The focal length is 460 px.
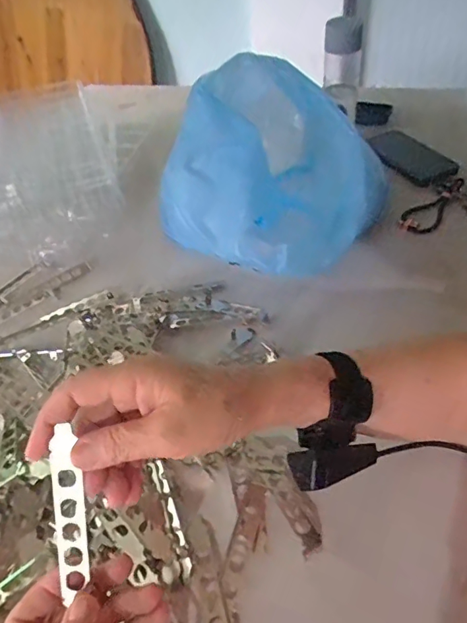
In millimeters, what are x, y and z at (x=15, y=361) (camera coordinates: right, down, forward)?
(-262, 61, 552)

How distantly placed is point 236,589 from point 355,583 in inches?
3.76

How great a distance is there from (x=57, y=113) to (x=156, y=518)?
0.73 meters

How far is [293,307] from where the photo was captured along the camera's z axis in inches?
24.58

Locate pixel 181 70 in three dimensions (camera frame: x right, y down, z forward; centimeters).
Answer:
(-22.9, -106.2, 203.0)

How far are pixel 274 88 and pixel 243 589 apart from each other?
609mm

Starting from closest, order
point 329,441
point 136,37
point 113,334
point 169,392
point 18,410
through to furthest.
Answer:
point 169,392 < point 329,441 < point 18,410 < point 113,334 < point 136,37

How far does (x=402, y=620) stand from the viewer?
0.35m

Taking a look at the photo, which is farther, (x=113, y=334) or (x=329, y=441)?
(x=113, y=334)

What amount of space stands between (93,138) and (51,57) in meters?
1.61

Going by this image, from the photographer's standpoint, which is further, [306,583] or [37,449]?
[306,583]

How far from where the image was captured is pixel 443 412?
0.41m

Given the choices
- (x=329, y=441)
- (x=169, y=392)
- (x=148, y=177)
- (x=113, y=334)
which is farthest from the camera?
(x=148, y=177)

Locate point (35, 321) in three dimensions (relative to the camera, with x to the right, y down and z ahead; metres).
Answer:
(-0.259, 0.013, 0.601)

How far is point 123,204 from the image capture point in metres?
0.67

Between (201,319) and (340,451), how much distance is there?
0.26 metres

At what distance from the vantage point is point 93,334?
55.3 centimetres

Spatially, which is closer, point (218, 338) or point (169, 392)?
point (169, 392)

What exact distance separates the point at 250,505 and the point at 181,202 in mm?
384

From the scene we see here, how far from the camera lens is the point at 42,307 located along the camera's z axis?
0.61 m

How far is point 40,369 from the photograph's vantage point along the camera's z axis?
545 mm

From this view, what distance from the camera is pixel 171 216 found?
640mm

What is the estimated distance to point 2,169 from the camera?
0.71 metres
